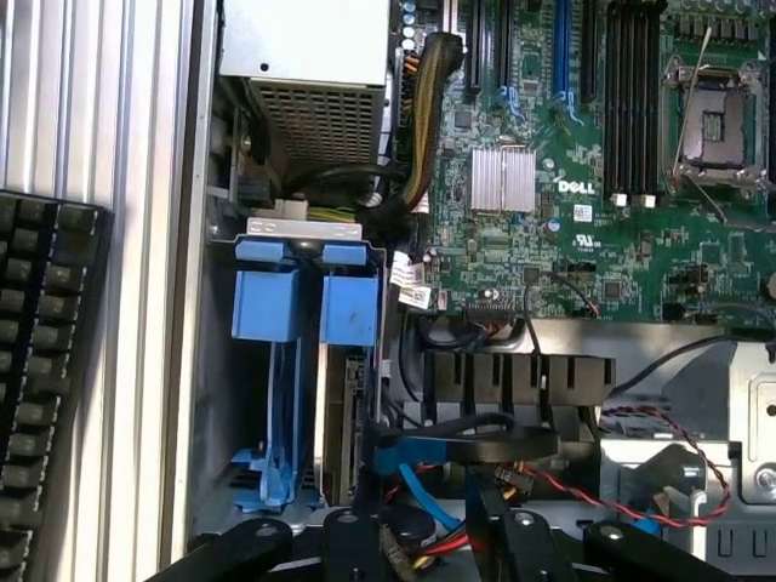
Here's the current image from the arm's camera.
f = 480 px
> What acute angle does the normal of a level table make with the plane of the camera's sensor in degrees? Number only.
88
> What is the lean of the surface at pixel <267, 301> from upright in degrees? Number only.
87
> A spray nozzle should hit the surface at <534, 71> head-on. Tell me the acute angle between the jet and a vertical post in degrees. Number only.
3
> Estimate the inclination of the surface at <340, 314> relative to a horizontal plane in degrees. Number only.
3
